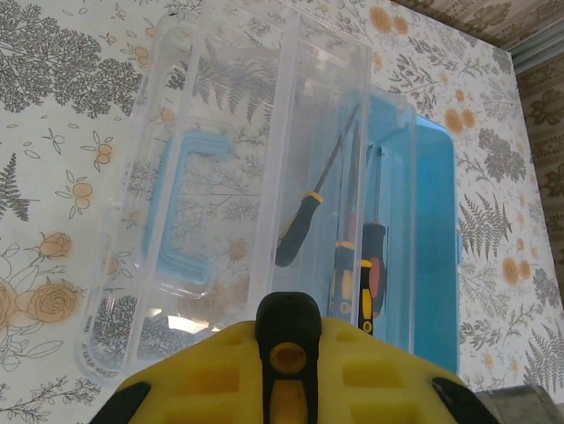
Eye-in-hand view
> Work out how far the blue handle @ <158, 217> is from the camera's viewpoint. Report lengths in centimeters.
28.7 centimeters.
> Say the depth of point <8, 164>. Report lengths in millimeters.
249 millimeters.
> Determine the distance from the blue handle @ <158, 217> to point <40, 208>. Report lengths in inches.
3.2 inches.
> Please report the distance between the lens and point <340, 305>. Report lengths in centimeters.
25.9 centimeters.
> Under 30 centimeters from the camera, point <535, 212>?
No.
